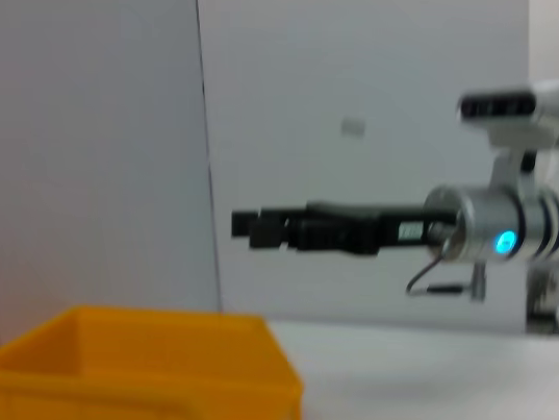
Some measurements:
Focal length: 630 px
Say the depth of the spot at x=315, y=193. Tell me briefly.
The range from the camera to the spot at x=315, y=193 is 32.2in.

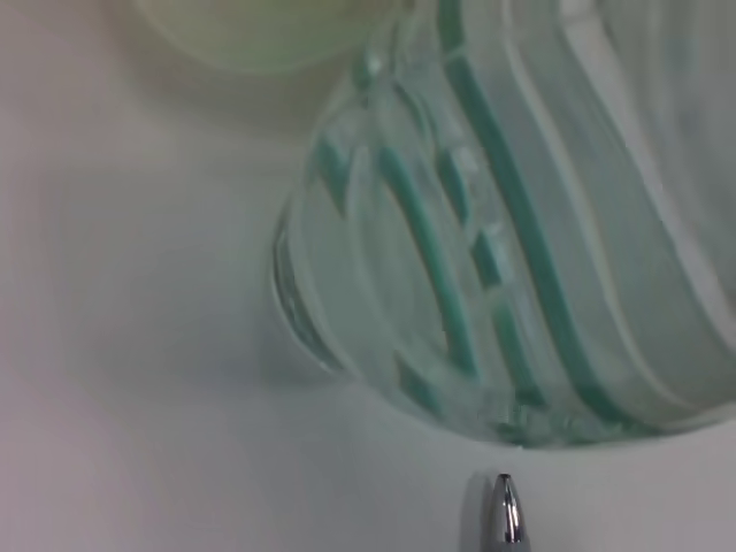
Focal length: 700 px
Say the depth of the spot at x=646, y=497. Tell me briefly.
The range from the camera to the spot at x=646, y=497 is 7.8in.

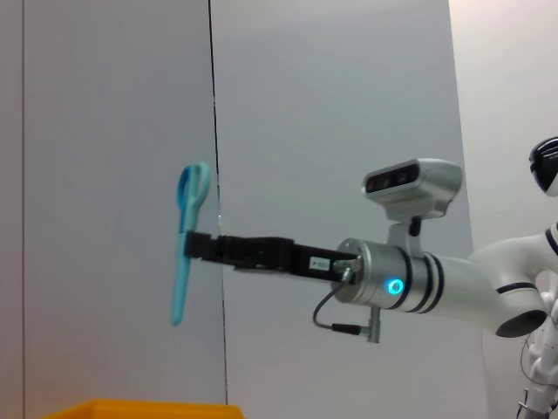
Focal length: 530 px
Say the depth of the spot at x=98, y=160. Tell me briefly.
The range from the camera to the spot at x=98, y=160 is 26.0in.

